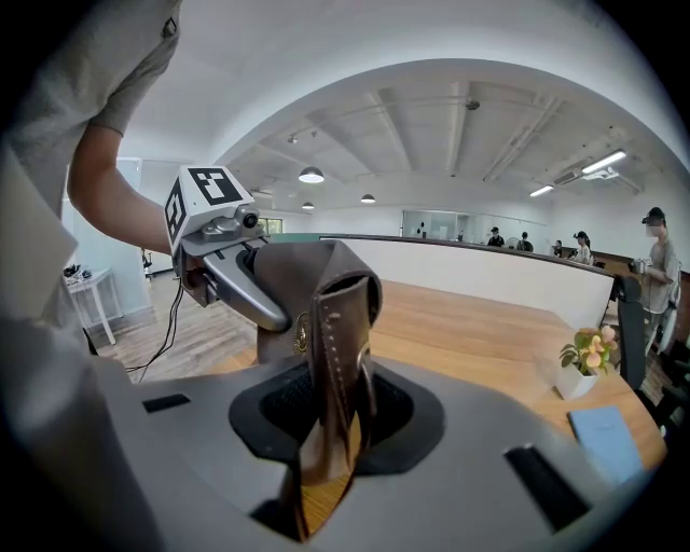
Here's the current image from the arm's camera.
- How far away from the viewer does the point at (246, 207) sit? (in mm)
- ~164 millimeters
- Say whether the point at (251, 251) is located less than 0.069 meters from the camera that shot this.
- no
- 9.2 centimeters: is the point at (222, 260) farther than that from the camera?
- yes
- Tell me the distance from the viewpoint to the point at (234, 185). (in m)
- ~0.163 meters
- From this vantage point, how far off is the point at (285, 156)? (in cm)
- ~402.7 centimeters
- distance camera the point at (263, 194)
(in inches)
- ~204.8 inches
